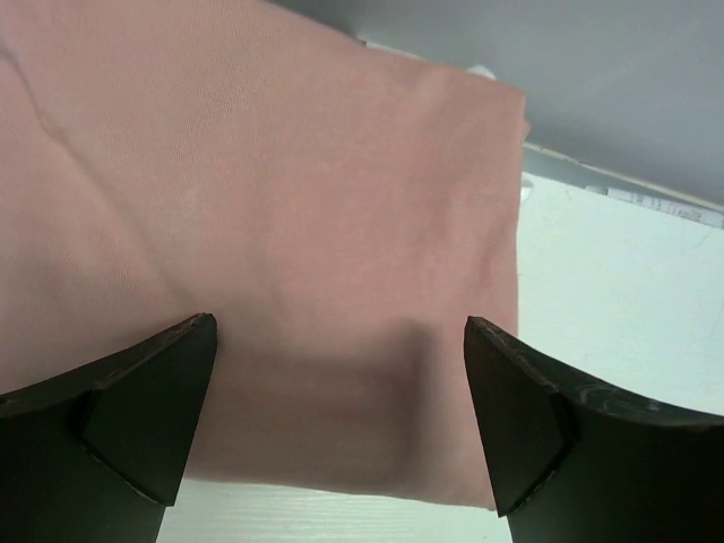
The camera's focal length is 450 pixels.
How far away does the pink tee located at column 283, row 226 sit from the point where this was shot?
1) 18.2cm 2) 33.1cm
1) 18.2cm
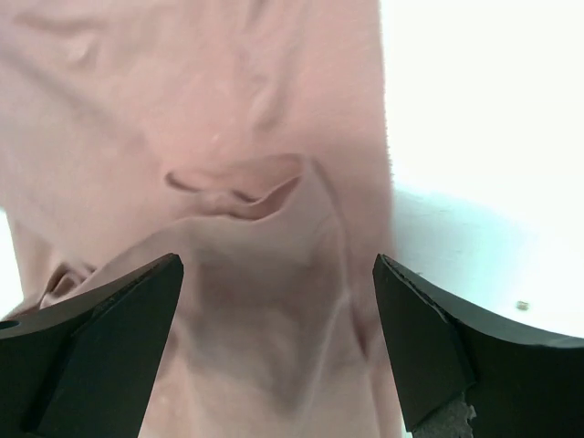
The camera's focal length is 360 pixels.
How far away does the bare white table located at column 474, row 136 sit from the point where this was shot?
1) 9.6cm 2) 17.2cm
2) 17.2cm
